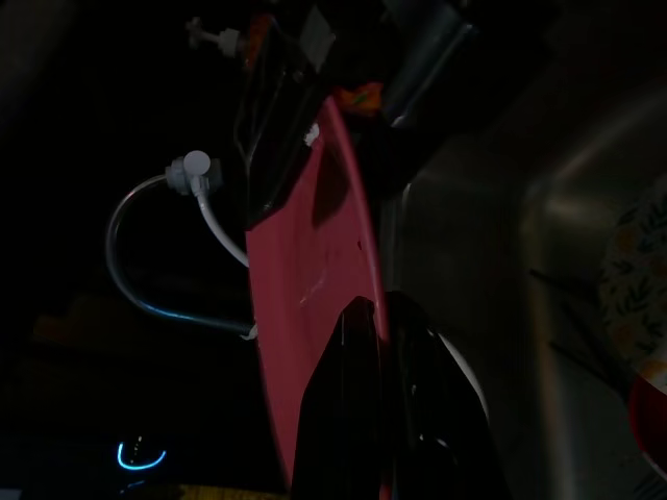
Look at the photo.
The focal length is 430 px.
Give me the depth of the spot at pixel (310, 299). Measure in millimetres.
175mm

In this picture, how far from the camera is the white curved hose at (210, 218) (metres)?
0.443m

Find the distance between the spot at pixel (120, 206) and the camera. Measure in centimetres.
47.2cm

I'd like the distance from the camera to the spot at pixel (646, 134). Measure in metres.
0.425m

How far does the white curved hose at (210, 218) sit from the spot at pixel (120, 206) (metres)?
0.115m

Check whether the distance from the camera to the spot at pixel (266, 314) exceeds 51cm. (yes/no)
no

